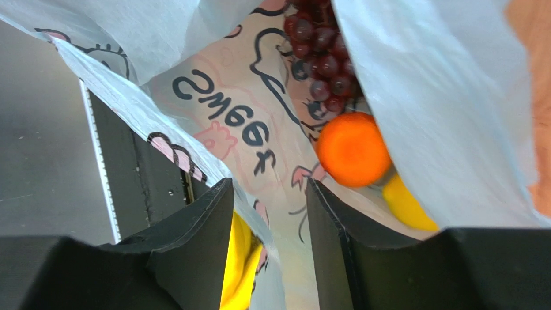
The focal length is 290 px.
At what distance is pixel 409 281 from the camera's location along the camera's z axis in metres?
0.046

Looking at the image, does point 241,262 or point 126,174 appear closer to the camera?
point 241,262

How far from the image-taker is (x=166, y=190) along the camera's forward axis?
386 millimetres

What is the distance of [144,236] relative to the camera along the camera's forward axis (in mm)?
77

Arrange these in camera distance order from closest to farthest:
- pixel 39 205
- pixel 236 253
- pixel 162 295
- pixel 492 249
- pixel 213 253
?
pixel 492 249, pixel 162 295, pixel 213 253, pixel 236 253, pixel 39 205

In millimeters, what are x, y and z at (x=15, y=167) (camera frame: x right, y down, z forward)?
(-406, 19, 432)

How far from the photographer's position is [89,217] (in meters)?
0.424

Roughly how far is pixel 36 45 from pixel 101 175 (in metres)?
0.195

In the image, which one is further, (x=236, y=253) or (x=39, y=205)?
(x=39, y=205)

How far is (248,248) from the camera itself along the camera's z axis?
30.6cm

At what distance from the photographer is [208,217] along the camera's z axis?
9.4 cm

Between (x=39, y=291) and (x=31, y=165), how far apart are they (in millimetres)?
525

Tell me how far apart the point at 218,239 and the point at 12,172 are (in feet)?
1.675

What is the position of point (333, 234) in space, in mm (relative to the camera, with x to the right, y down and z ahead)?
(17, 23, 84)

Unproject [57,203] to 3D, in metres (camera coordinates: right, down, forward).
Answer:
(-0.338, 0.076, 0.432)

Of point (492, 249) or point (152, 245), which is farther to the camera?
point (152, 245)

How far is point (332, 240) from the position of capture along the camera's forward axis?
0.284ft

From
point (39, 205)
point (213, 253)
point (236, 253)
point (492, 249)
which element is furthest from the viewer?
point (39, 205)

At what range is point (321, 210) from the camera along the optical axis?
0.106m

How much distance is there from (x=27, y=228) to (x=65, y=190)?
0.392 ft

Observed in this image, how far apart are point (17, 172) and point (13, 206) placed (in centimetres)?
6.5

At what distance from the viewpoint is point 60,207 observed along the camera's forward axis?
43.2 centimetres
